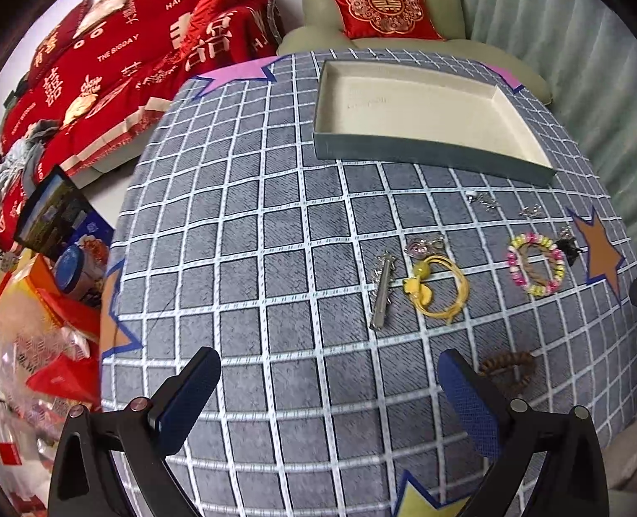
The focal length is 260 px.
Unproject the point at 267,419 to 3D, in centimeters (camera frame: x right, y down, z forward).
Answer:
(-3.8, 11.4, 15.6)

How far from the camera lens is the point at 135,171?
0.278m

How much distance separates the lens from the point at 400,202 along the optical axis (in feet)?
0.727

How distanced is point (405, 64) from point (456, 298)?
354 millimetres

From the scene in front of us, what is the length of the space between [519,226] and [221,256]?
289mm

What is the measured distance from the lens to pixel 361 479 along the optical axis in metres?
0.131

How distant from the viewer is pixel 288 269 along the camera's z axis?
204 mm

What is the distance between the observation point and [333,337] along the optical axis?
0.179m

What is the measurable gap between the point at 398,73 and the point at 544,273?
0.344m

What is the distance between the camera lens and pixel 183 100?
0.356 metres

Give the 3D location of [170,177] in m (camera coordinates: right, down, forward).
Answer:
(-0.180, -0.101, 0.267)

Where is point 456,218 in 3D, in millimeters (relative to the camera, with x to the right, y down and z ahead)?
(126, -38, 212)

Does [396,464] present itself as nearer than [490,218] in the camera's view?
Yes

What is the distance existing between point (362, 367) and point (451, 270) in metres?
0.103

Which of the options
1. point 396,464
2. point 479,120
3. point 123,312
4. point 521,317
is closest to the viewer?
point 396,464

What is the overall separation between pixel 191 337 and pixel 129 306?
84 millimetres

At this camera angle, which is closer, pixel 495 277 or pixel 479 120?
pixel 495 277

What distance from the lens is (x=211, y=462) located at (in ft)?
0.463

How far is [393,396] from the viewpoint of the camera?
0.157 meters

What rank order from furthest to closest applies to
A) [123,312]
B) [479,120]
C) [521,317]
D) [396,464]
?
[479,120], [123,312], [521,317], [396,464]

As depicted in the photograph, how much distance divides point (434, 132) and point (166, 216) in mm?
317

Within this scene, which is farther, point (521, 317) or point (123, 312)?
point (123, 312)

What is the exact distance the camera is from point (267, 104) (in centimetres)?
31.2
